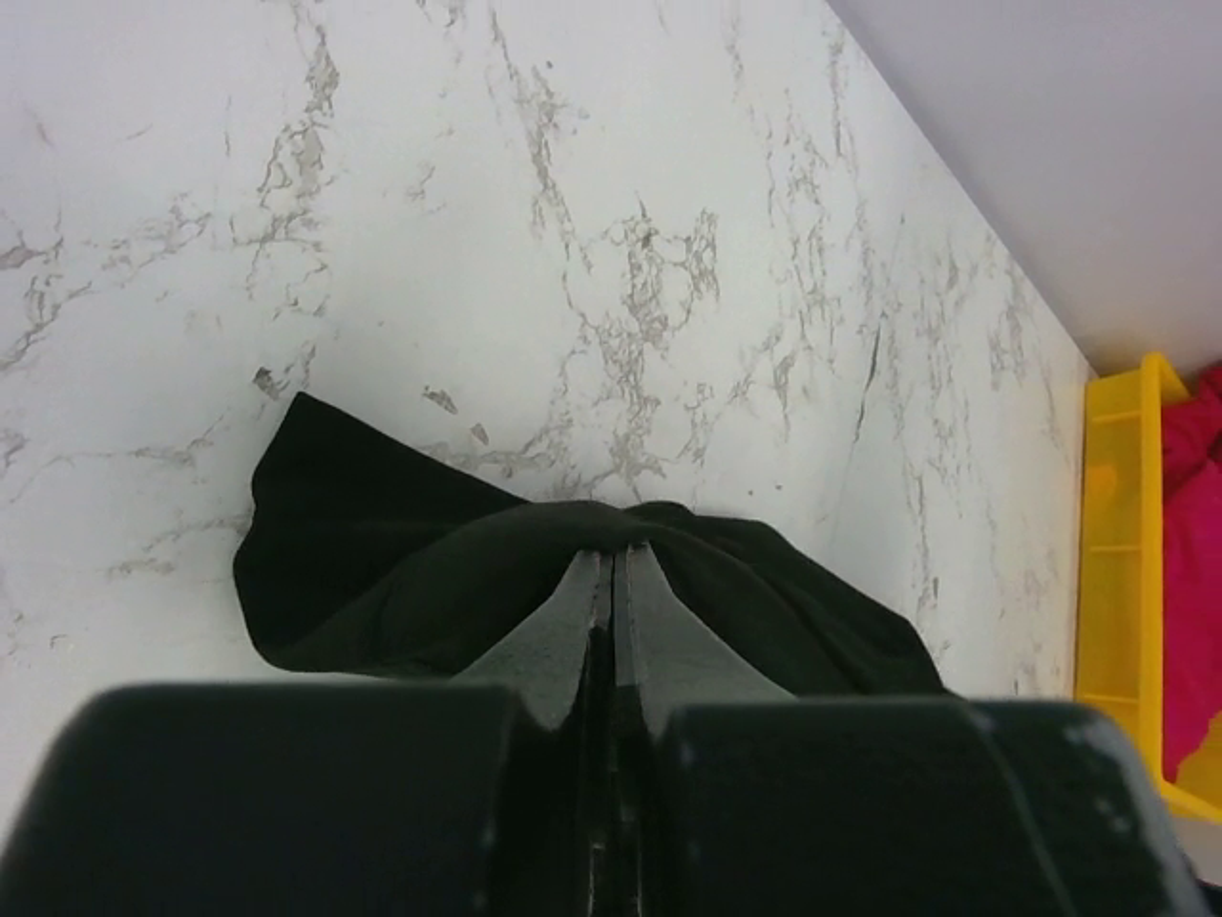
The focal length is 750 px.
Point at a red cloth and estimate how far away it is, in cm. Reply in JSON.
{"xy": [1194, 421], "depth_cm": 66.2}
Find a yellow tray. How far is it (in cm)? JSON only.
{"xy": [1121, 491], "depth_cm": 62.8}
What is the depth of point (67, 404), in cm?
21.1
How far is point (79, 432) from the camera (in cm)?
21.2
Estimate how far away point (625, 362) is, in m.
0.34
